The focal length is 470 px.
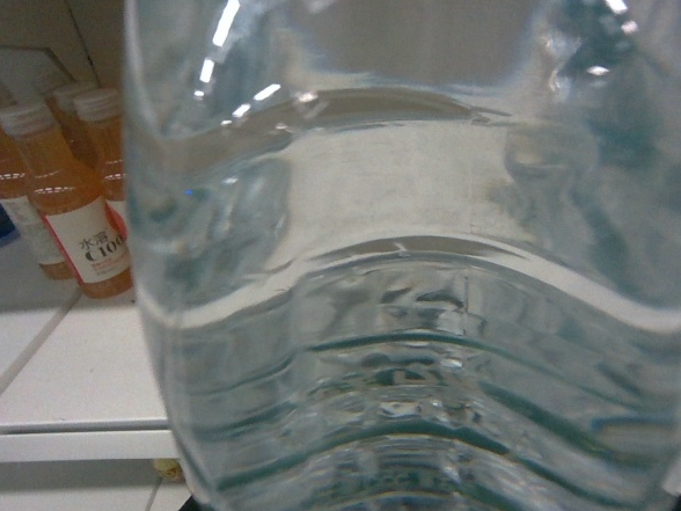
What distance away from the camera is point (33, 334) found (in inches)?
18.18

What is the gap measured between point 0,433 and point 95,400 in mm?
78

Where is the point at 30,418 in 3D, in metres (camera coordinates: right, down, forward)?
(-0.249, 0.132, 0.379)

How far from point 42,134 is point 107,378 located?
226mm

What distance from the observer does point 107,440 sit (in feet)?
1.207

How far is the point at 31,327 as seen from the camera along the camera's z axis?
0.473 metres

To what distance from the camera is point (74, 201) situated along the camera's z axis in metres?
0.447

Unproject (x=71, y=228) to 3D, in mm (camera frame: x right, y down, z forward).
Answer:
(-259, -26, 455)

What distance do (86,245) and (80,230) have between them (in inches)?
0.66

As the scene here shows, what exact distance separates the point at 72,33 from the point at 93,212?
233 millimetres

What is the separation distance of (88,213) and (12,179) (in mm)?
98

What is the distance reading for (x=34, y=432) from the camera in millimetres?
379

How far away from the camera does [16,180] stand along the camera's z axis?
477mm

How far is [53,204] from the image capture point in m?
0.444

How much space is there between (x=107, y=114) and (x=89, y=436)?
0.273 meters

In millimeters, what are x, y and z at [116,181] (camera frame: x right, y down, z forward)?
(-211, -70, 444)

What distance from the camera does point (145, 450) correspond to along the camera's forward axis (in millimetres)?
368

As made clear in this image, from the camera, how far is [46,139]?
0.428 metres
